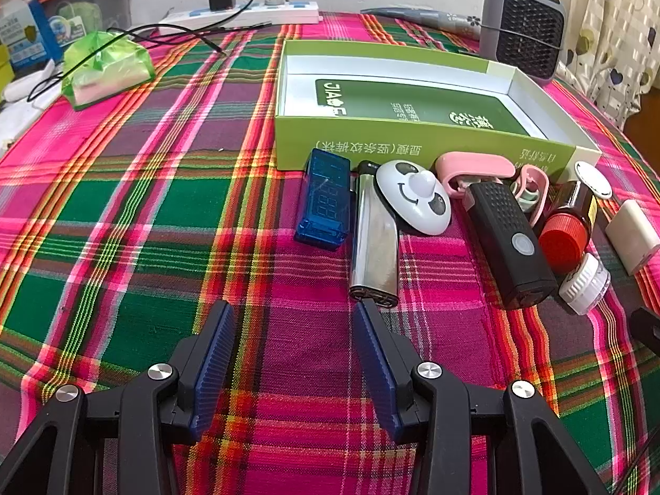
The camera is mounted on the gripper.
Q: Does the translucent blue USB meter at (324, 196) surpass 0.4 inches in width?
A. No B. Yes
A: B
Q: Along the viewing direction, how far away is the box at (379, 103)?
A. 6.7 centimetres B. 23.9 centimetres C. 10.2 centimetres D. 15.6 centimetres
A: B
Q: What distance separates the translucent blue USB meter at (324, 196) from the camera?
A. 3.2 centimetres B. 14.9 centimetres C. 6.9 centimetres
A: B
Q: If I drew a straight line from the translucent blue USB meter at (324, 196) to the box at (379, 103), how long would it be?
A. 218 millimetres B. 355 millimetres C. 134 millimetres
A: C
